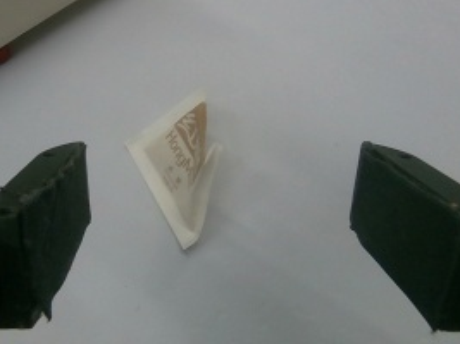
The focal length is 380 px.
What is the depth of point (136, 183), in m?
0.185
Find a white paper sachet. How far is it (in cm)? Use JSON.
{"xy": [174, 159], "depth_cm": 17.8}
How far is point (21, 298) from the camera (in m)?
0.068
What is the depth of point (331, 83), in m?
0.219
